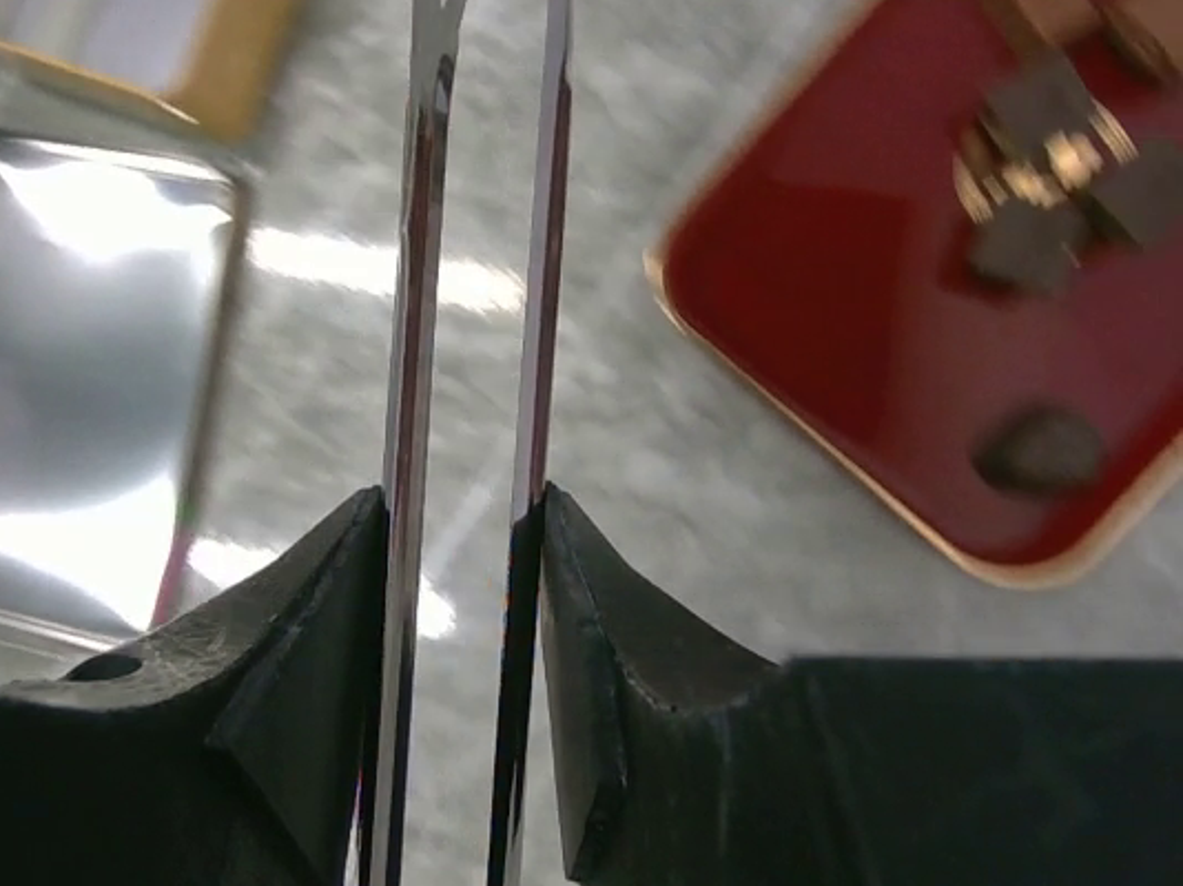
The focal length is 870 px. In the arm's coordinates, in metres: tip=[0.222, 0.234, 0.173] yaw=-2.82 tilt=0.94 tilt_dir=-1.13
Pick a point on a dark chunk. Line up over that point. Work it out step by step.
Dark chunk: pixel (1046, 452)
Going straight down, the gripper lands at: (559, 479)
Error right in the picture ~ 0.155 m
Error up in the picture ~ 0.009 m
Picture right, in the arm's axes = (cos(yaw), sin(yaw)) = (cos(-2.82), sin(-2.82)) = (-0.949, -0.316)
Picture up, in the arm's axes = (-sin(yaw), cos(yaw)) = (0.316, -0.949)
Move = error right * picture right + error up * picture up = 0.155 * (-0.949, -0.316) + 0.009 * (0.316, -0.949) = (-0.144, -0.058) m
Target = tip + move = (0.222, 0.234) + (-0.144, -0.058) = (0.078, 0.176) m
Length of the move = sqrt((-0.144)**2 + (-0.058)**2) = 0.155 m
Lined up before the move (within 0.02 m)? 0.155 >= 0.02, so no
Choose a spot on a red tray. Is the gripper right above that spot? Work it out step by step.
Red tray: pixel (811, 266)
Going straight down, the gripper lands at: (559, 479)
Error right in the picture ~ 0.087 m
Error up in the picture ~ 0.072 m
Picture right, in the arm's axes = (cos(yaw), sin(yaw)) = (cos(-2.82), sin(-2.82)) = (-0.949, -0.316)
Picture up, in the arm's axes = (-sin(yaw), cos(yaw)) = (0.316, -0.949)
Move = error right * picture right + error up * picture up = 0.087 * (-0.949, -0.316) + 0.072 * (0.316, -0.949) = (-0.060, -0.096) m
Target = tip + move = (0.222, 0.234) + (-0.060, -0.096) = (0.162, 0.138) m
Length of the move = sqrt((-0.060)**2 + (-0.096)**2) = 0.113 m
Lined up (within 0.02 m)? 0.113 >= 0.02, so no
